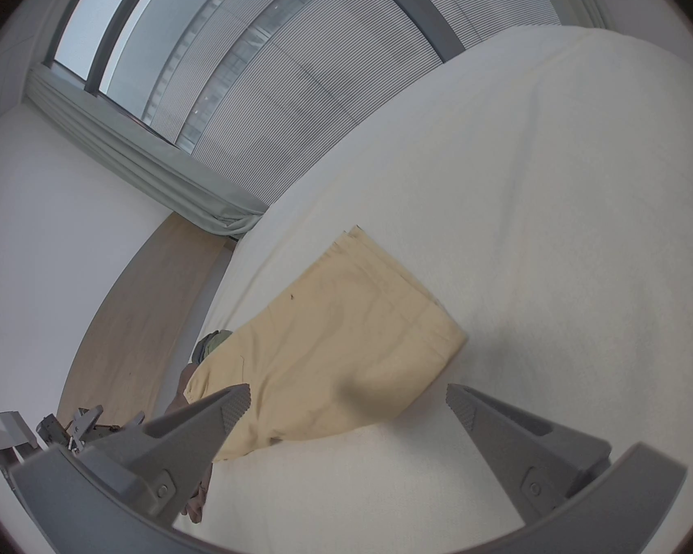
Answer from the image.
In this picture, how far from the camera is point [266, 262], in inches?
22.9 in
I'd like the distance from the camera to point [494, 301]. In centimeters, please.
13.4 cm
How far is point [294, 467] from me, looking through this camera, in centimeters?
17.2 cm
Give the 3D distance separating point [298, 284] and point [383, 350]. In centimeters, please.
21.3 cm
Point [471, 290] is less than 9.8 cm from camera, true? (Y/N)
N
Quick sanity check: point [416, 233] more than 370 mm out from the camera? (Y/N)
N
